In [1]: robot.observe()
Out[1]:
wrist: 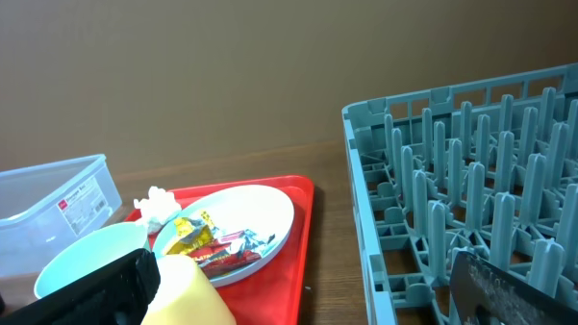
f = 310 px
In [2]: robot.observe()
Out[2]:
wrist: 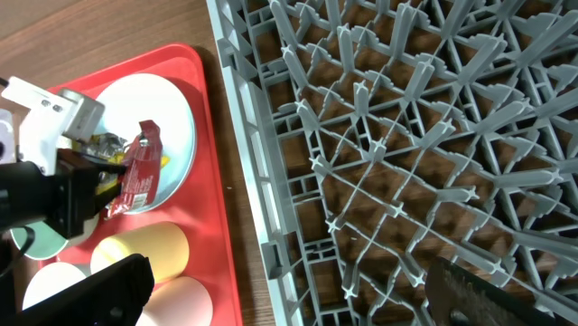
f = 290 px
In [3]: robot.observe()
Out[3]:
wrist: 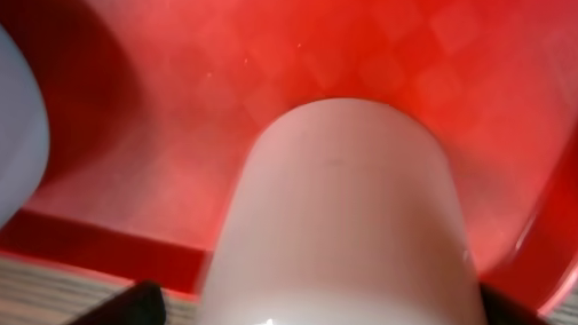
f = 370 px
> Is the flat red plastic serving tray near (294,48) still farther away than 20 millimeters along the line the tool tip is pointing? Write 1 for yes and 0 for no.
1
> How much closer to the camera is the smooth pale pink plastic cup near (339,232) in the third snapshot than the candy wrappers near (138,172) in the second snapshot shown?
255 millimeters
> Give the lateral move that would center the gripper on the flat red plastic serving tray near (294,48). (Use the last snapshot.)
6 millimeters left
